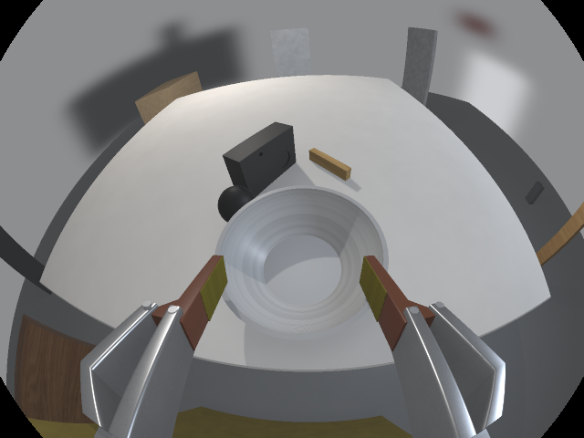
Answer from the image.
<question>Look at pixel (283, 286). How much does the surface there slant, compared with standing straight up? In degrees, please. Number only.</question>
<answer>90</answer>
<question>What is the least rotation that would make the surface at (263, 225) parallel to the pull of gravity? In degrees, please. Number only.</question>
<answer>40</answer>
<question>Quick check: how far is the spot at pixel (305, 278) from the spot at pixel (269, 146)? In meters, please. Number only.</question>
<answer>0.153</answer>
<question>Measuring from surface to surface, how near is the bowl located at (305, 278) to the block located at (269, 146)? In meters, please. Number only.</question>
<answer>0.043</answer>
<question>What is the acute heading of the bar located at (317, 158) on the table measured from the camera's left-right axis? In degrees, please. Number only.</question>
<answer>50</answer>
